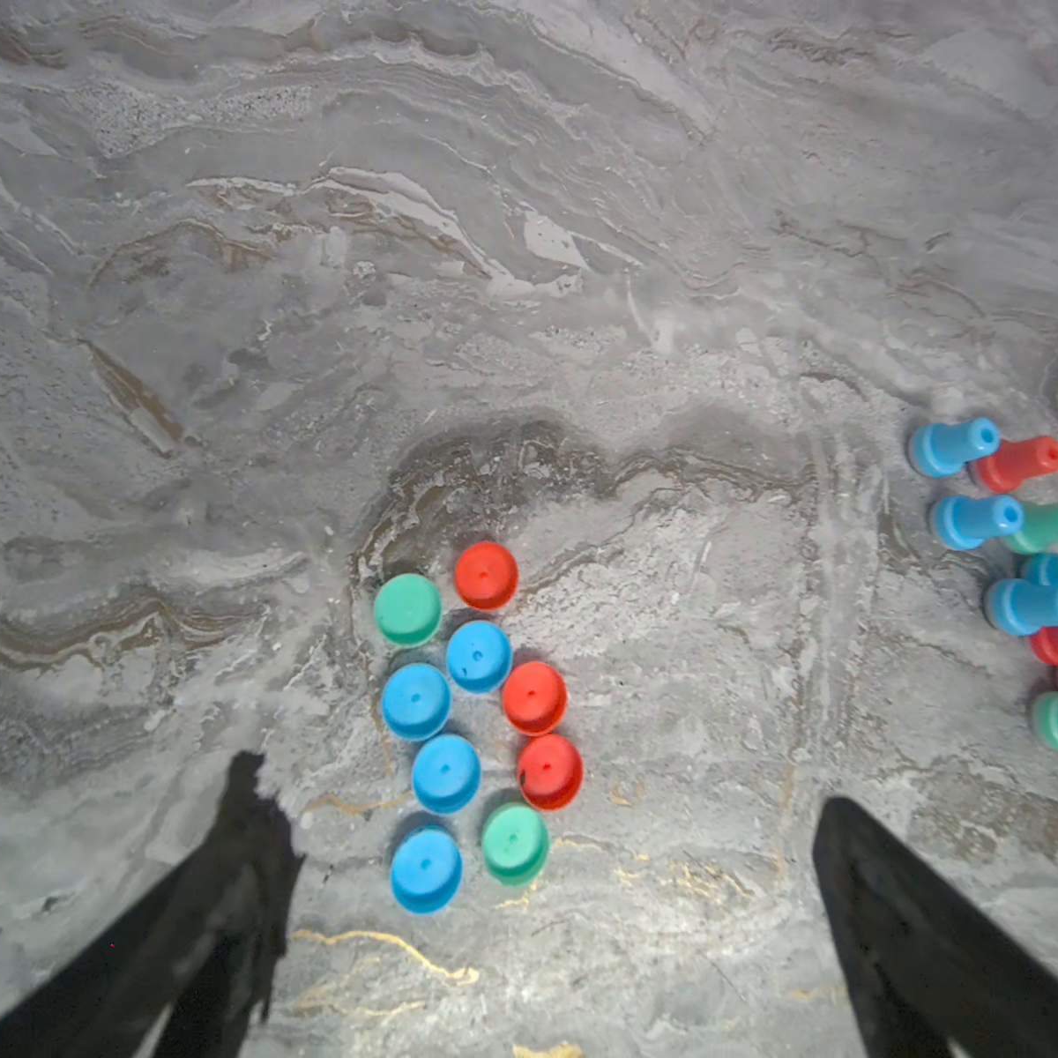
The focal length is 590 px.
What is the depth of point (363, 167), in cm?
26.8
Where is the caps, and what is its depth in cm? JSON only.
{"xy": [447, 773], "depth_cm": 22.6}
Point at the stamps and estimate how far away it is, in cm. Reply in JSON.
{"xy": [1033, 602], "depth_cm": 28.4}
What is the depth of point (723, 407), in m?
0.290
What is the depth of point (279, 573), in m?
0.229
